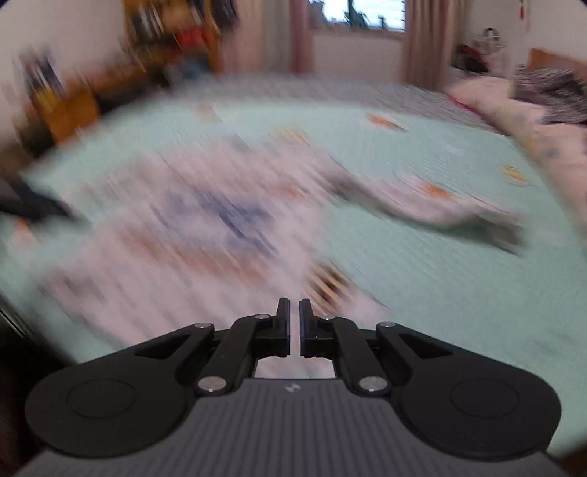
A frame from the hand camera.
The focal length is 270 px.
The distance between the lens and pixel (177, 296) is 27.3 cm.
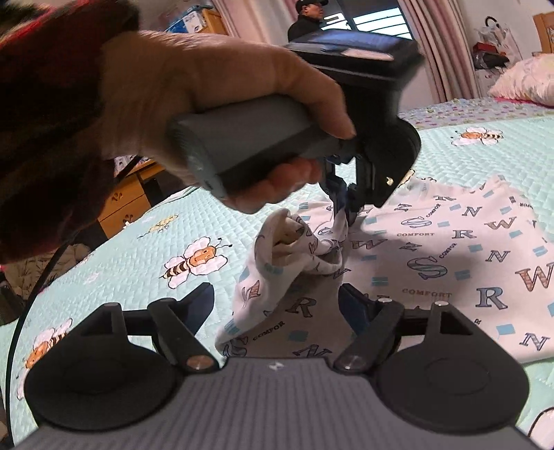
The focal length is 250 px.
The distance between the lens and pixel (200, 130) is 8.6 cm.
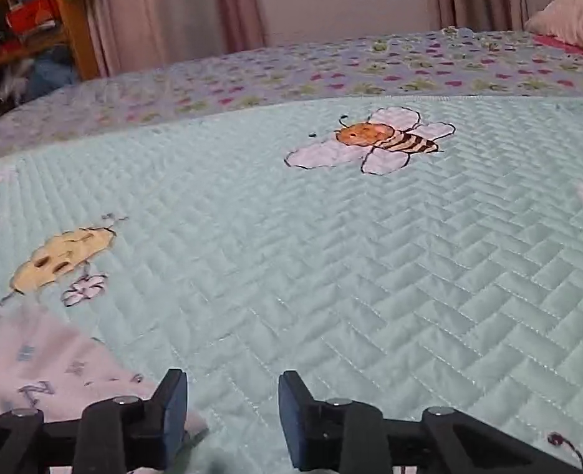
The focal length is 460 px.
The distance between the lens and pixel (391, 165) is 38.8 cm.
